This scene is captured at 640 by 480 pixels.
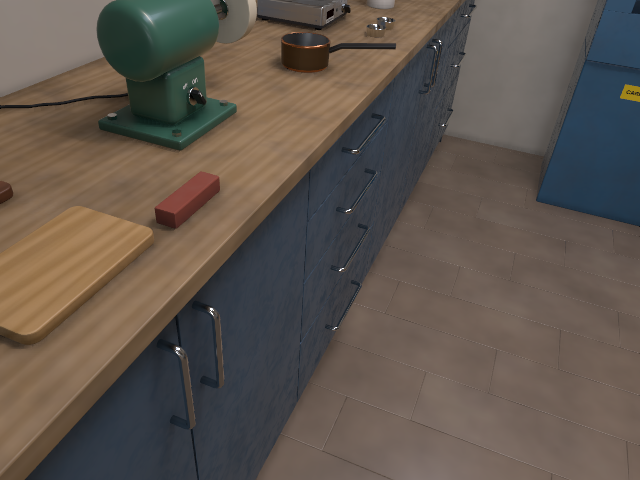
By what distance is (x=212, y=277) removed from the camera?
779 mm

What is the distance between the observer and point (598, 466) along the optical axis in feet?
4.921

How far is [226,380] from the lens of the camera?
94.2 centimetres

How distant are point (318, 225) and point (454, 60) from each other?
5.669ft

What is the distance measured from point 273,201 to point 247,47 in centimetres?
74.7

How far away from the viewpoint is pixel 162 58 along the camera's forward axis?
0.868m

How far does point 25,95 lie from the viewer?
1099mm

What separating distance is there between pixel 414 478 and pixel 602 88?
70.57 inches

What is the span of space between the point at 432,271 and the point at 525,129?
134.5 centimetres

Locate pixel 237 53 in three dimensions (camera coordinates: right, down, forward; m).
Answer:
(-0.215, -0.486, 1.398)

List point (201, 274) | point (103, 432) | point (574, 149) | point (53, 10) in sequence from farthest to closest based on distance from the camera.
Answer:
point (574, 149), point (53, 10), point (201, 274), point (103, 432)

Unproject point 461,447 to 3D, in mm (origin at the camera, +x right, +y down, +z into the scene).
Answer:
(401, 589, 1521)

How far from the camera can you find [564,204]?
2599 millimetres

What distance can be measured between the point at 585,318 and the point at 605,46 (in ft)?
3.607

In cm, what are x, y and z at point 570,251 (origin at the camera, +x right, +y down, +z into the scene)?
(108.6, 5.0, 232.6)

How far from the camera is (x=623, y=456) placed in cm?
153.0

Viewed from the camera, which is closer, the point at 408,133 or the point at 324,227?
the point at 324,227

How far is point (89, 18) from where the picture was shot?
124.6cm

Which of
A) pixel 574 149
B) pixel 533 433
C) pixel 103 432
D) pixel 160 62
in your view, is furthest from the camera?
pixel 574 149

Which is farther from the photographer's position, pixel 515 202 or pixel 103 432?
pixel 515 202

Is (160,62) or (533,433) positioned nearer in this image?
(160,62)

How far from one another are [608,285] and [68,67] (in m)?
2.048

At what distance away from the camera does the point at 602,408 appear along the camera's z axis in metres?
1.662
